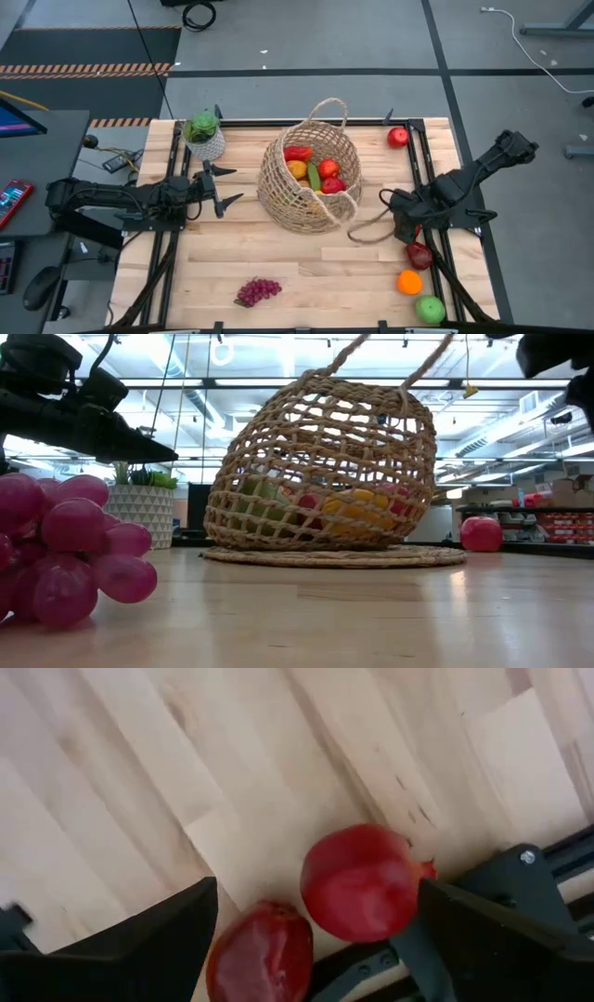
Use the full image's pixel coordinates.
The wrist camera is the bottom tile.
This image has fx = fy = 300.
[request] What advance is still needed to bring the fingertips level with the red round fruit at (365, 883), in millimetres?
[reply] 56 millimetres
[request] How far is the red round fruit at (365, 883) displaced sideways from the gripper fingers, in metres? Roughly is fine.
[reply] right: 0.03 metres
